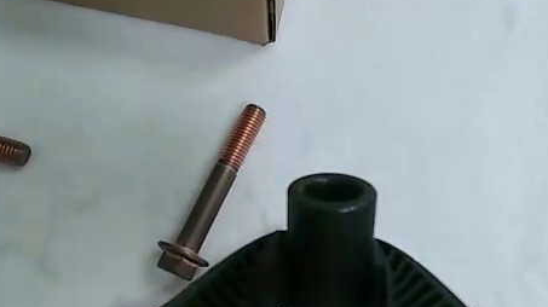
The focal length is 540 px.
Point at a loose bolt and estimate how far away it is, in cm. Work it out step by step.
Position in the image: (214, 192)
Endpoints: (175, 273), (235, 121)
Apparent span = sqrt((235 - 175)**2 + (273 - 121)**2) = 163 px
Physical span ~ 6.7 cm
Distance from the camera = focal length * physical span / apparent span = 540 * 6.7 / 163 = 22.2 cm
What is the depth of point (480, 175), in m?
0.235
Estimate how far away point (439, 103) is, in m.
0.241
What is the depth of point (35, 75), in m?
0.227
